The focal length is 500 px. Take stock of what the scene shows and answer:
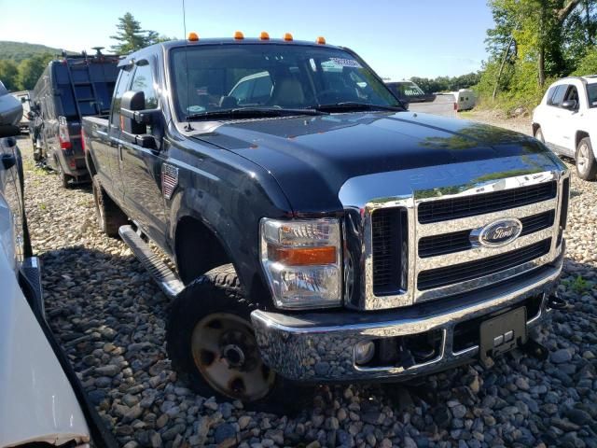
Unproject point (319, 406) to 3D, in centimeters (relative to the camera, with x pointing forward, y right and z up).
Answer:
(273, 12, -101)

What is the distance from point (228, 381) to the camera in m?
2.70

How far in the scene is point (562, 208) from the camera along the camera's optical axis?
8.84 ft

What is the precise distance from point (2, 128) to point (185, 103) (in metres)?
1.04

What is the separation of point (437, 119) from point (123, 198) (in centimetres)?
286

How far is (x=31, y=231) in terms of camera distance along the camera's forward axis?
6.83 m

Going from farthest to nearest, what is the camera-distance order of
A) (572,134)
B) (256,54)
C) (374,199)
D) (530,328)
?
1. (572,134)
2. (256,54)
3. (530,328)
4. (374,199)

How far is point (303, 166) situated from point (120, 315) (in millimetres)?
2539

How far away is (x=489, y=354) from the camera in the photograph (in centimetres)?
238

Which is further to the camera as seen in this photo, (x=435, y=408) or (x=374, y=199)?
(x=435, y=408)

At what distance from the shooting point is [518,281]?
8.30 ft

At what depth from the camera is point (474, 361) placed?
7.84ft

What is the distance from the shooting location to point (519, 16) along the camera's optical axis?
2475 cm

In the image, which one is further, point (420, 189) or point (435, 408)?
point (435, 408)

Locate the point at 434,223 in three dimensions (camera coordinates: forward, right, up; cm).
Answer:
(212, 58, 0)

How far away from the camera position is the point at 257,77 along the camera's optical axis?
3.45 m

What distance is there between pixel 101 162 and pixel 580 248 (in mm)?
5083

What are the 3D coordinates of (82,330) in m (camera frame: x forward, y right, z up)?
(3.79, -1.66, -0.82)

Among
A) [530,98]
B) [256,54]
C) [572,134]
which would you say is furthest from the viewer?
[530,98]

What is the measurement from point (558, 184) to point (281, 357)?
1669 millimetres

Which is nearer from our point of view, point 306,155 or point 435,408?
point 306,155

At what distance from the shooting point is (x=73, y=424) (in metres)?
1.34

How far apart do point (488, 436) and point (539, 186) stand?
131cm
